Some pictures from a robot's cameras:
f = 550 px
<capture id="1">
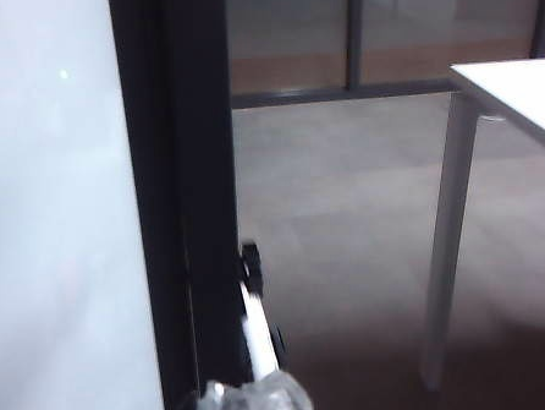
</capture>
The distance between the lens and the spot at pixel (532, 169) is 2.20 metres.
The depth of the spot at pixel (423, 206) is 1.92 metres.
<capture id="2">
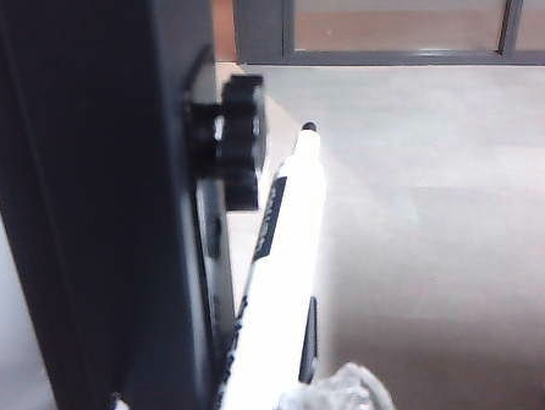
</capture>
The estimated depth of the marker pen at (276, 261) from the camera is 0.14 metres.
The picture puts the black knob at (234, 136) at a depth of 0.09 metres.
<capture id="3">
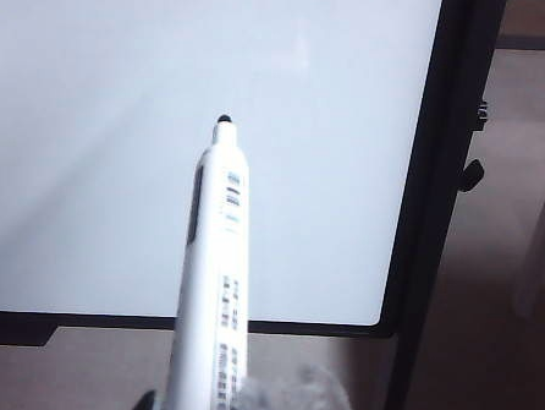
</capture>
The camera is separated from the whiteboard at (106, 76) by 0.40 metres.
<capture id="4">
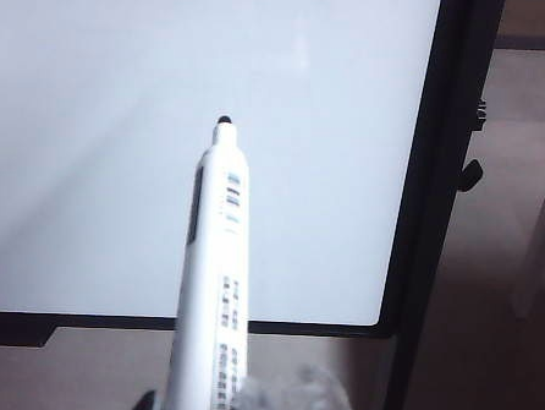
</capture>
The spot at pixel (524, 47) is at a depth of 2.70 metres.
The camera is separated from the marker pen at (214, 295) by 0.11 metres.
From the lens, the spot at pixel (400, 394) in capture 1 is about 1.27 metres away.
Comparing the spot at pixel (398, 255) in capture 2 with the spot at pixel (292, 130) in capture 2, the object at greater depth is the spot at pixel (292, 130) in capture 2.
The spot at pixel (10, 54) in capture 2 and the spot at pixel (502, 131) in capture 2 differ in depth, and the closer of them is the spot at pixel (10, 54) in capture 2.
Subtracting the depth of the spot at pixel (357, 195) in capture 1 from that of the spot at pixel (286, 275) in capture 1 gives -0.39 metres.
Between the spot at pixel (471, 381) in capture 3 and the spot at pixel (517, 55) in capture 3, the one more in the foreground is the spot at pixel (471, 381) in capture 3.
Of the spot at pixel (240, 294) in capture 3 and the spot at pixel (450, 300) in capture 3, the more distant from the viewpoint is the spot at pixel (450, 300) in capture 3.
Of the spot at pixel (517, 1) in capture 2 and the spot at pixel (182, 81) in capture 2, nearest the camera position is the spot at pixel (182, 81) in capture 2.
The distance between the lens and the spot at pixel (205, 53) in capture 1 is 0.18 metres.
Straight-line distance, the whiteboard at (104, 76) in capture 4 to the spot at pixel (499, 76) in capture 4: 2.59 metres.
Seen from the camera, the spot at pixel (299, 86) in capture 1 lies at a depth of 2.56 metres.
